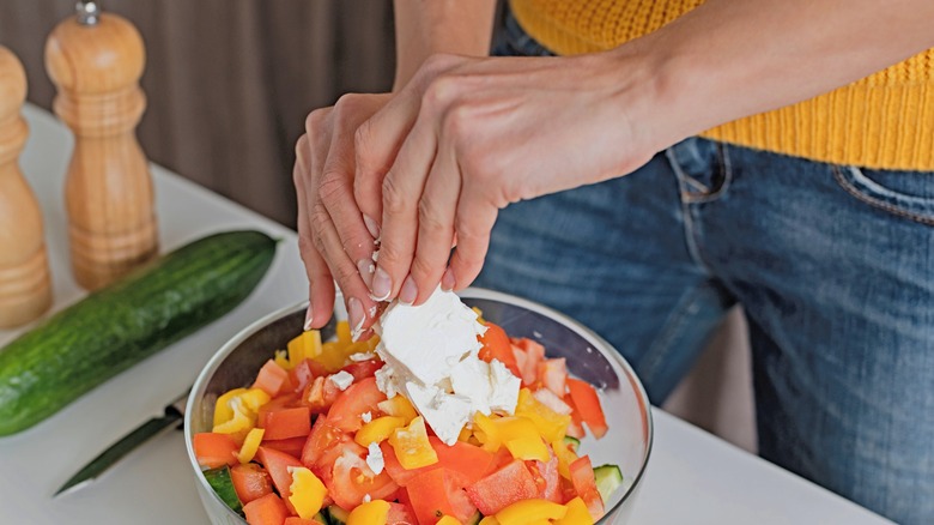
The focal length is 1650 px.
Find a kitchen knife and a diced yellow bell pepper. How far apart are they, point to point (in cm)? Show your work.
Kitchen knife: at (127, 445), depth ≈ 89.3 cm
Diced yellow bell pepper: at (543, 416), depth ≈ 82.4 cm
Offset in the image plane ≈ 22.3 cm
Depth offset = 89.3 - 82.4 = 6.9 cm
Distance = sqrt(offset in the image plane^2 + depth offset^2) = sqrt(22.3^2 + 6.9^2) = 23.3 cm
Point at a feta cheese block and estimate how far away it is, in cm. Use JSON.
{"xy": [442, 364], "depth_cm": 80.0}
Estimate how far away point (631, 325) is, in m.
1.186
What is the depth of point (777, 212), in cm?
100.5
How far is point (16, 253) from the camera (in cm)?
97.8
